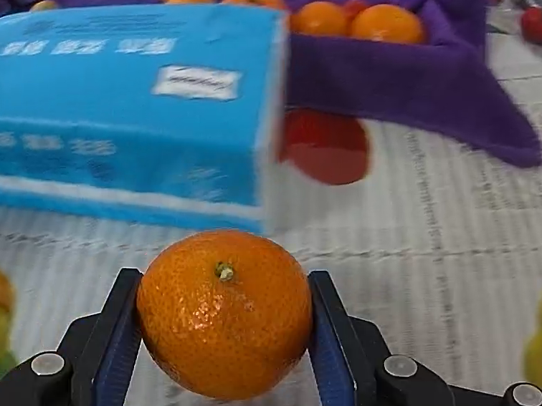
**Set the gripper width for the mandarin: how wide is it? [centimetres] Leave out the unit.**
4.0

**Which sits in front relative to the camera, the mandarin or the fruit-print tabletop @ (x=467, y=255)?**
mandarin

